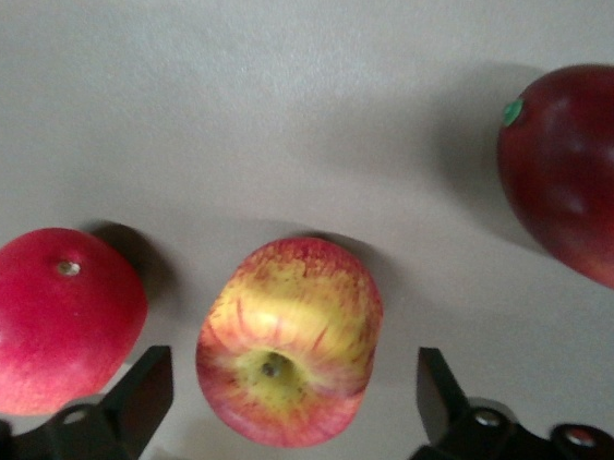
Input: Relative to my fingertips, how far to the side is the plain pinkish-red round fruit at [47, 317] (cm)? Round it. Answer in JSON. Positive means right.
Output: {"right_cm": -9}
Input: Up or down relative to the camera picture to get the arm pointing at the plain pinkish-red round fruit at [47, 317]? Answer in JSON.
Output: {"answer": "up"}
